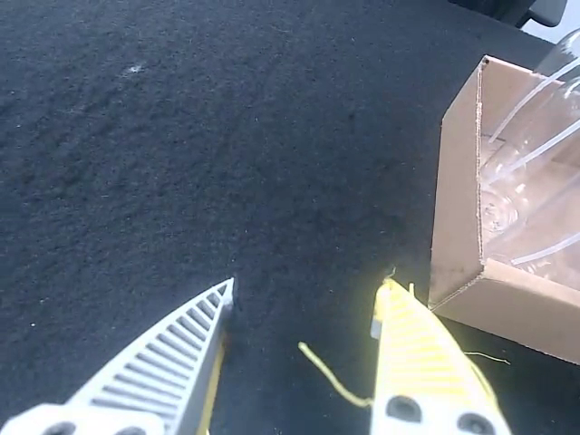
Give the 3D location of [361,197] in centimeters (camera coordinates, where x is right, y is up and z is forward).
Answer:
(4.8, 0.9, 23.9)

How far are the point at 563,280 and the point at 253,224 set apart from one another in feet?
0.584

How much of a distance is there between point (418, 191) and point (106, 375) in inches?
8.20

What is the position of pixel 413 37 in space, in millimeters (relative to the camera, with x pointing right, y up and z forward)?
(106, 139, 327)

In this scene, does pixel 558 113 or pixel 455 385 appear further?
pixel 558 113

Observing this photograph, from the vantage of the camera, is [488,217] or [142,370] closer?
[142,370]

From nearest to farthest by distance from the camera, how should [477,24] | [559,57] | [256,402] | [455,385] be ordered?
[455,385] < [256,402] < [559,57] < [477,24]

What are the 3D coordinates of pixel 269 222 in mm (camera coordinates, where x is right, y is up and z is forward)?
(-5, -5, 219)

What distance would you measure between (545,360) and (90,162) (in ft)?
0.839

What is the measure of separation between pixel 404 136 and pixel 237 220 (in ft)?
0.425

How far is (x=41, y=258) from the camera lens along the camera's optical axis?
0.189 meters

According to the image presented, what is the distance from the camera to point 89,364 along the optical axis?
170 mm

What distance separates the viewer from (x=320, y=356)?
189mm

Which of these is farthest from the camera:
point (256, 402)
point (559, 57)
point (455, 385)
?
point (559, 57)

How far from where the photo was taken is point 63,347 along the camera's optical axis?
172 mm

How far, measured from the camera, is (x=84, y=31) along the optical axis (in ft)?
0.877

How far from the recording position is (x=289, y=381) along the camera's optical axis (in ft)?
0.594

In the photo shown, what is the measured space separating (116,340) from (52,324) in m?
0.028

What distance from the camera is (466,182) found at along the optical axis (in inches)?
8.20

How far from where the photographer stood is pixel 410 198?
0.245 m

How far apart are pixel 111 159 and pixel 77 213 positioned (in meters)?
0.036

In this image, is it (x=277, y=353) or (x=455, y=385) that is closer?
(x=455, y=385)

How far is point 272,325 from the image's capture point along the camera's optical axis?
19.2 cm
